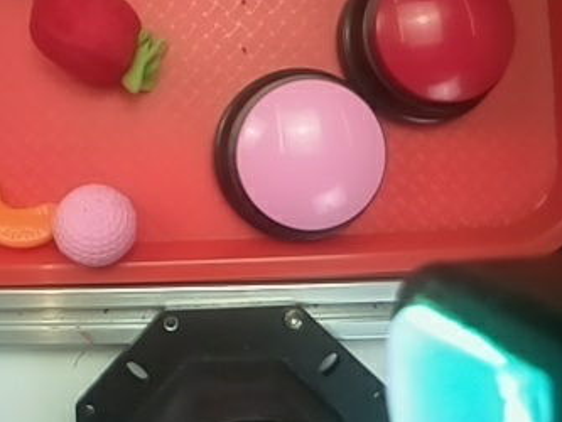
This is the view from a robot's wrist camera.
1. Find a pink ball and give the pixel.
column 95, row 225
2. Please determine how far apart pixel column 360, row 19 and pixel column 107, row 78 are. Report lengths in centimetres. Just the number.
13
3. Check whether the camera can see a strawberry toy. Answer yes or no.
yes
4. Camera-to-pixel column 362, row 12 range, in centimetres? Just the number.
27
5. Point to the pink button, then give the depth in centimetres.
column 308, row 152, 26 centimetres
6. Distance from camera to the red button near column 443, row 29: does it exceed 40 centimetres? Answer yes or no.
no
